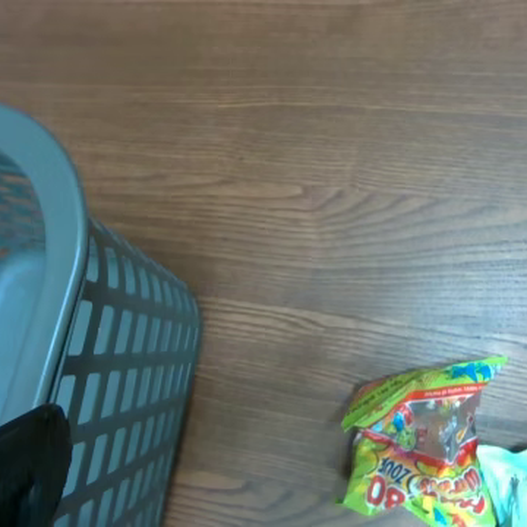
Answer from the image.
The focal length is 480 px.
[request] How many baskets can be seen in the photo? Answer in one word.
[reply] One
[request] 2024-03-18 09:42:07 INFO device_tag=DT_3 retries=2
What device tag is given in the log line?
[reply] DT_3
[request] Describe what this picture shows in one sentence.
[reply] A grey plastic basket stands on a brown wooden surface, with a colourful snack packet and part of a pale blue-green packet at the lower right and a black gripper part at the lower left.
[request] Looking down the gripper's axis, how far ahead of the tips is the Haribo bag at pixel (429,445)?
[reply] 206 millimeters forward.
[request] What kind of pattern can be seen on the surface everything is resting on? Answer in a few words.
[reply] Brown wood grain
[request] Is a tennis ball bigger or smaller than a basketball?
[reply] A tennis ball is smaller than a basketball.
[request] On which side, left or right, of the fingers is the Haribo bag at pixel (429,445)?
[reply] That's right.
